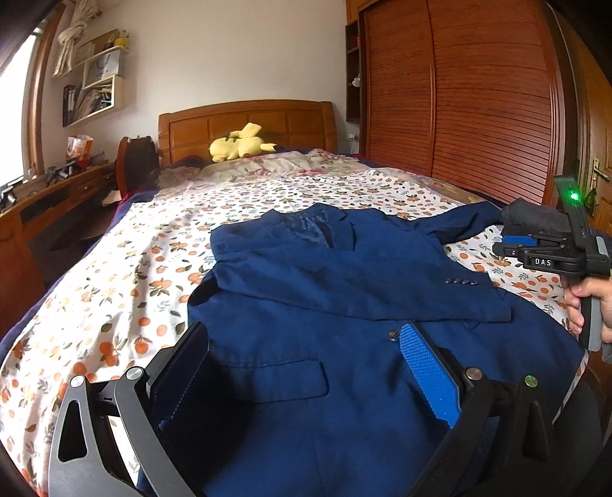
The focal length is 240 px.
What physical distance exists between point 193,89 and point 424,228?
79.02 inches

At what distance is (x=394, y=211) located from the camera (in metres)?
0.69

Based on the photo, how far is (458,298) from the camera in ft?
0.91

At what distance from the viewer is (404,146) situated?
1.26 m

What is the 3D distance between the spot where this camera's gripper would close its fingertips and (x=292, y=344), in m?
0.14

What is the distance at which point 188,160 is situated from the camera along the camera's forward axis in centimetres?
148.8

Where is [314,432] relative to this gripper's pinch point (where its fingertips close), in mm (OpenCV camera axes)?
(10, 116, 30)

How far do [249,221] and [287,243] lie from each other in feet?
0.51

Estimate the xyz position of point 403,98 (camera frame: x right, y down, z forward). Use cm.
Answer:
(62.3, -99.8, 113.3)

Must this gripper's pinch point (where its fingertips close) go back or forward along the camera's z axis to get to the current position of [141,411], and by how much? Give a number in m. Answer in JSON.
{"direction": "back", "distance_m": 0.085}

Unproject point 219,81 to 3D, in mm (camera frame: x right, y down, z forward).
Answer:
(-706, -1466, 1457)

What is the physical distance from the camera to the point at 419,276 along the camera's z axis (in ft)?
1.14

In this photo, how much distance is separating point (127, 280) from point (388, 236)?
22.11 inches

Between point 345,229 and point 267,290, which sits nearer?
point 267,290

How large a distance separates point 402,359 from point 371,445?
0.10m

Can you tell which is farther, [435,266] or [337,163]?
[337,163]

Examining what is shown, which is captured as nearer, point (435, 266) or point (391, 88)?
point (435, 266)

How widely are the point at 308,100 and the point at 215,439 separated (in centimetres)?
225.4

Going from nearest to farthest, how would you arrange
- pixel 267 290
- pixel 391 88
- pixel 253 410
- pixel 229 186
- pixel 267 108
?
1. pixel 253 410
2. pixel 267 290
3. pixel 229 186
4. pixel 391 88
5. pixel 267 108

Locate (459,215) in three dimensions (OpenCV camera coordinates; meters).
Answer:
(0.460, -0.126, 0.577)

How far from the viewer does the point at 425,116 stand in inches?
39.96

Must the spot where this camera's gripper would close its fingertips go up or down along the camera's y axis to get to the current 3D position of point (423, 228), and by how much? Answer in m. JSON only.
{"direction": "up", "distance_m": 0.103}

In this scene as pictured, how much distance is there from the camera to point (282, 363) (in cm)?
23.6

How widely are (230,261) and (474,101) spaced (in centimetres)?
119.0

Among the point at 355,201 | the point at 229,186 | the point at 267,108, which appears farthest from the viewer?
the point at 267,108

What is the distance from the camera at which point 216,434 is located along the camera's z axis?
0.15 metres

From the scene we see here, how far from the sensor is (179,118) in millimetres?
1456
